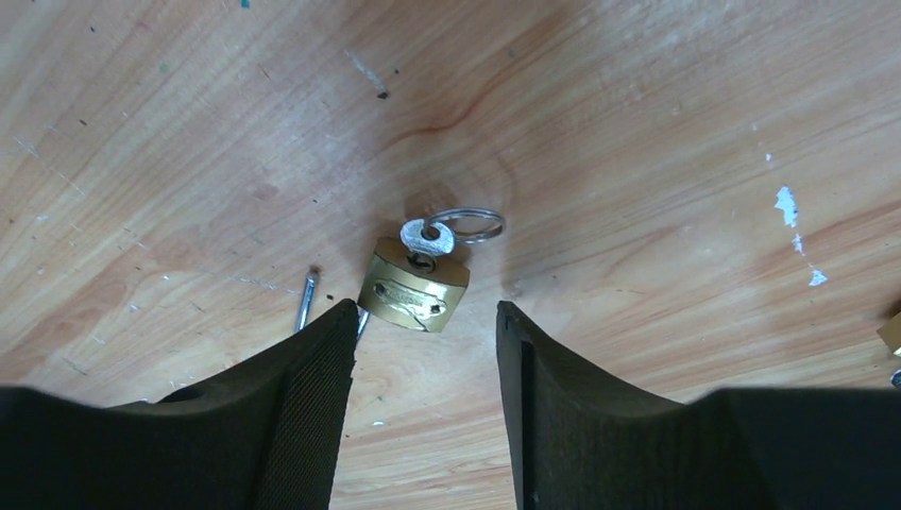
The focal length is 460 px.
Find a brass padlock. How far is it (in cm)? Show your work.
Position in the image: (414, 282)
Edges: (373, 258), (465, 290)
Span in the image = √((465 - 373)² + (290 - 258)²) = 97 px
True span ≈ 2.9 cm
Depth = focal length · true span / span in the image = 460 · 2.9 / 97 = 13.8 cm
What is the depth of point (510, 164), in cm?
11.9
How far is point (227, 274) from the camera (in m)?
0.160
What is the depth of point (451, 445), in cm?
23.7
